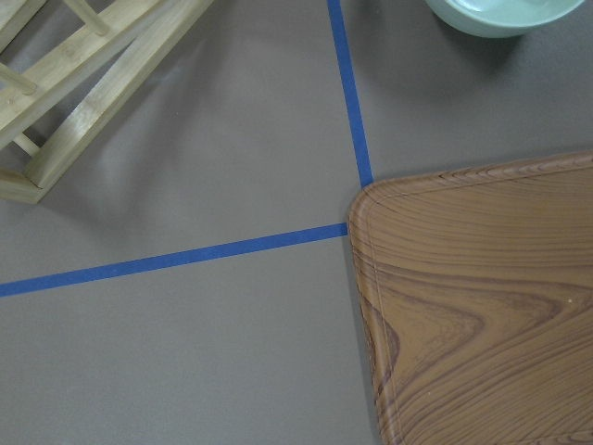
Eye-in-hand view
> camera to the surface at (365,109) distance pls
[inches]
13.4
> what depth is the surface at (116,218) at
[inches]
13.3
> Measure the surface at (56,142) to the surface at (365,109), straight line. [inches]
9.3
> Need depth of the surface at (546,128) from the camera. [inches]
13.2
